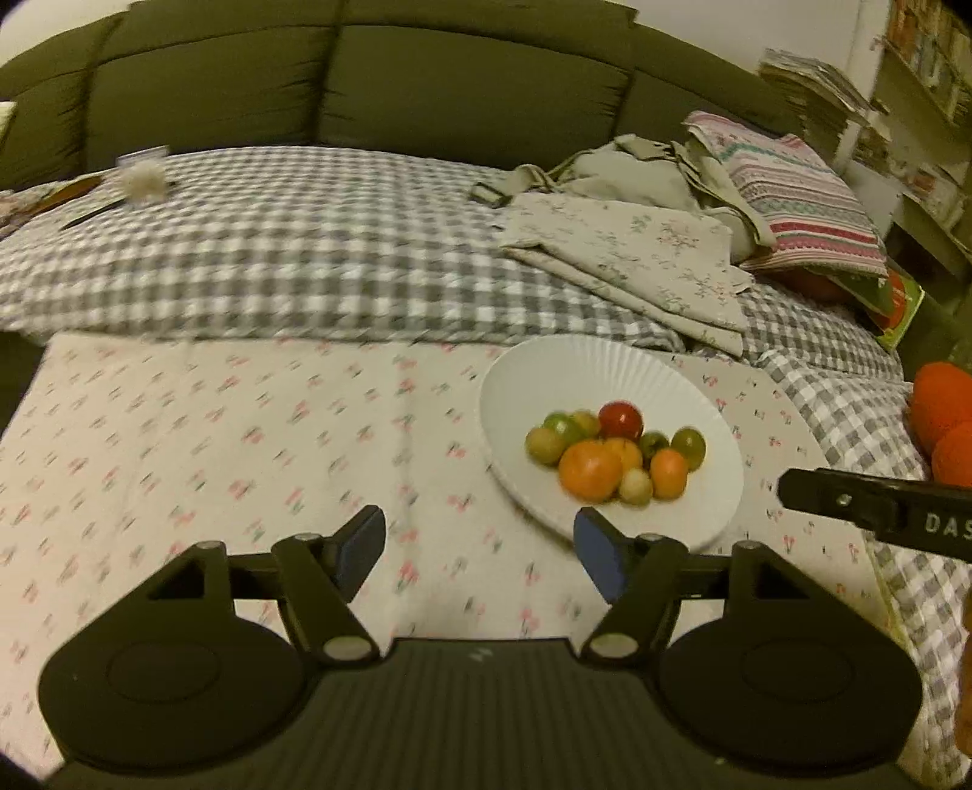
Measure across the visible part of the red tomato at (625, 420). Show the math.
True span ≈ 3.5 cm
Edges: (598, 418), (643, 422)
Span in pixels = √((643 - 598)² + (422 - 418)²) = 45 px
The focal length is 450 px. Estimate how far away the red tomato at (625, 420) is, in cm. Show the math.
Depth = focal length · true span / span in pixels = 450 · 3.5 / 45 = 35.0 cm
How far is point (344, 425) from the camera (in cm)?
32.1
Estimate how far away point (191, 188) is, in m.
0.477
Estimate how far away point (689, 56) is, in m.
0.693
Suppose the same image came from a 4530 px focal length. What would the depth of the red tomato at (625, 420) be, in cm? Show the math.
Depth = focal length · true span / span in pixels = 4530 · 3.5 / 45 = 352.3 cm
